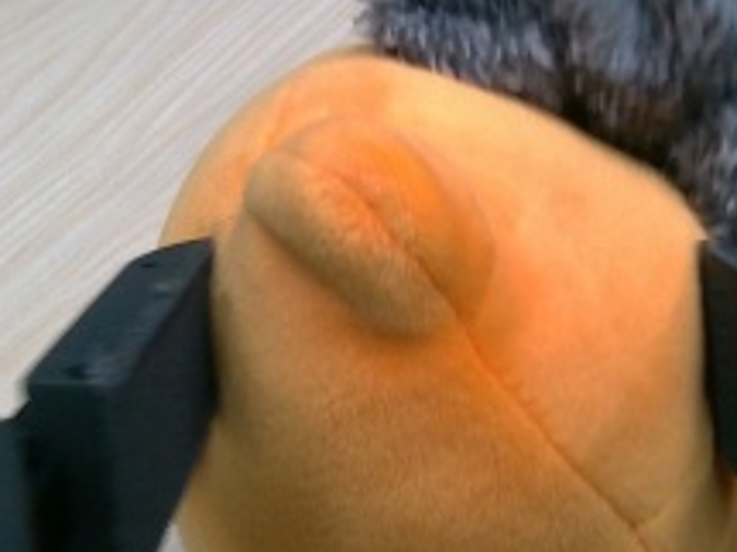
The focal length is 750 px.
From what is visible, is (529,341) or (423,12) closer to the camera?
(529,341)

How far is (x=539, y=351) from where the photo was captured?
78 mm

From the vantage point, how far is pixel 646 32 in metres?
0.10

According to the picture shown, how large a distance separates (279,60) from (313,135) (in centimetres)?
26.1

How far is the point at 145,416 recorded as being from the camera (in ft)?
0.24

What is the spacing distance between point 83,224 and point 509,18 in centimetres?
19.5

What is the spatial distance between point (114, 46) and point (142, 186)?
0.11m

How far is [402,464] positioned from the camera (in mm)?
78

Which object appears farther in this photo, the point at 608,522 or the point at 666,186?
the point at 666,186

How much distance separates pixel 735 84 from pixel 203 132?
0.22 m

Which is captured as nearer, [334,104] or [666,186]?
[334,104]

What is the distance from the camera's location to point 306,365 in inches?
3.16

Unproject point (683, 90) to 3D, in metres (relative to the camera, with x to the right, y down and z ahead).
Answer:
(0.044, -0.026, 0.101)

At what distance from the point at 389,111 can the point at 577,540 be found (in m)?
0.05

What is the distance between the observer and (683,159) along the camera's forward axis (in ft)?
0.35

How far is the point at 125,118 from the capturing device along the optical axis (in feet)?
0.99

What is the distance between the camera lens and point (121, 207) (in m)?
0.26

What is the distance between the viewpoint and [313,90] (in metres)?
0.09

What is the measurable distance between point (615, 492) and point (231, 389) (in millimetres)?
44

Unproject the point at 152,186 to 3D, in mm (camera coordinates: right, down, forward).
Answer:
(-78, -32, 269)

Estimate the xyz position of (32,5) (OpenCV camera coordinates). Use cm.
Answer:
(-17.2, -13.9, 37.8)
